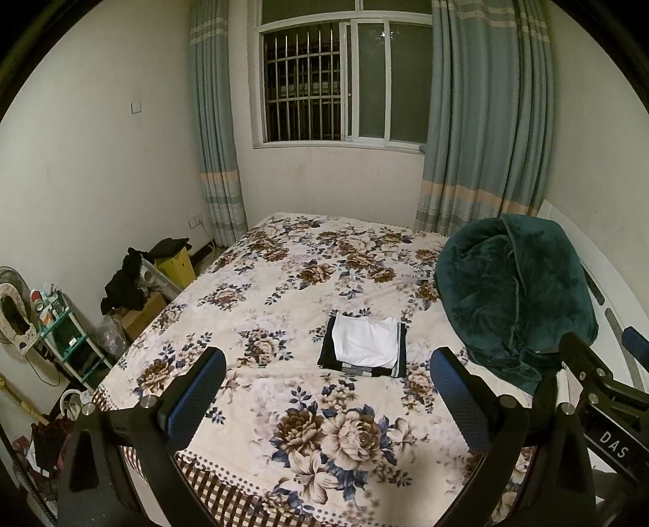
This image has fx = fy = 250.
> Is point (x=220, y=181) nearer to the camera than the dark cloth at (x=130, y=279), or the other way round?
The dark cloth at (x=130, y=279)
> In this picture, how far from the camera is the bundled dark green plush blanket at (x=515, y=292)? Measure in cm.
Roughly 75.8cm
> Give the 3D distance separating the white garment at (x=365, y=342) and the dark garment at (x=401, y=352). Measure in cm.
Roughly 13.2cm
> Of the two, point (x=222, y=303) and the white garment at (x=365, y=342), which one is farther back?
Point (x=222, y=303)
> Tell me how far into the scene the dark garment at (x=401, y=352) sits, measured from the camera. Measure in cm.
Roughly 78.5cm
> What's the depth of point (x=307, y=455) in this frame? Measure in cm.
Roughly 53.2cm
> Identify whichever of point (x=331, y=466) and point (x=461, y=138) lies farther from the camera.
Point (x=461, y=138)
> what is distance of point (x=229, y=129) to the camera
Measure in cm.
Roughly 162.9cm
